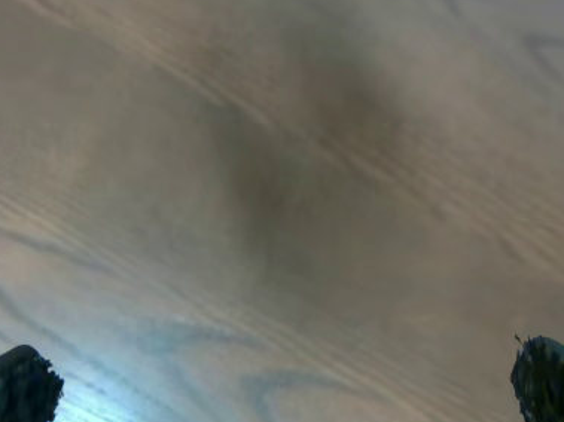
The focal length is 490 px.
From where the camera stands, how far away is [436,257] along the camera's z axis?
0.465 meters

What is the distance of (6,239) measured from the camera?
39.8 centimetres

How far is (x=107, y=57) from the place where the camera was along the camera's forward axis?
44.6cm

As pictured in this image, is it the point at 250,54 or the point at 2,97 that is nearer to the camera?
the point at 2,97

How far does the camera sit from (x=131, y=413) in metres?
0.389

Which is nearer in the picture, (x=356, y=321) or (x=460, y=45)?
(x=356, y=321)

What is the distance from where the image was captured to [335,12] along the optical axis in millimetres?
501

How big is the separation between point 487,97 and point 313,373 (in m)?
0.339

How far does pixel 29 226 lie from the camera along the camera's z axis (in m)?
0.404

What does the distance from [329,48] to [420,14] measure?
117 mm

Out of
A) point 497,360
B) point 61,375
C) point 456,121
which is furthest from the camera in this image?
point 456,121

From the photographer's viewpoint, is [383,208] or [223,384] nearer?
[223,384]

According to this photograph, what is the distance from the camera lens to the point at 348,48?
1.623 ft

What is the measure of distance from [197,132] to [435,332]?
0.288 meters

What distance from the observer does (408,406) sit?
0.431 metres

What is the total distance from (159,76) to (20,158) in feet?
0.468

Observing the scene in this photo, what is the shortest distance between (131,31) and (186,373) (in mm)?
317

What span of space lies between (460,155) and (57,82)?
395 mm

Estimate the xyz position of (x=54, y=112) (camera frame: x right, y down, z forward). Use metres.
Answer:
(-0.202, -0.088, 0.426)

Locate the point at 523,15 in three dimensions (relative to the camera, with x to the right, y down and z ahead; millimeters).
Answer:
(277, -224, 545)

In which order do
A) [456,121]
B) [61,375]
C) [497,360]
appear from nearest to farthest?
[61,375]
[497,360]
[456,121]

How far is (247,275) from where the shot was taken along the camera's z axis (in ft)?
1.406

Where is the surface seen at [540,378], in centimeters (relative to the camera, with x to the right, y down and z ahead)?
(4.5, 2.9, 8.5)
